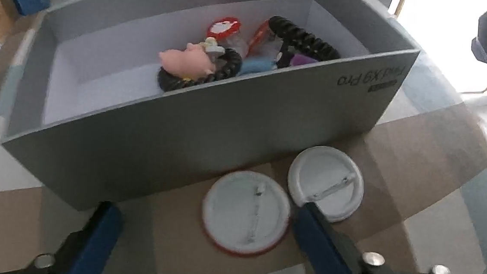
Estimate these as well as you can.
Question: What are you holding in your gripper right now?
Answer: The gripper doesn't appear to be holding anything.

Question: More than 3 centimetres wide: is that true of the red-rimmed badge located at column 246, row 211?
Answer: Yes.

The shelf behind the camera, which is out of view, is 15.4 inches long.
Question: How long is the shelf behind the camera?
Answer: The shelf behind the camera is 15.4 inches long.

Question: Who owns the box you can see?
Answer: I can't tell from the photo.

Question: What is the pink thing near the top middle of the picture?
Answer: A small pink pig figure

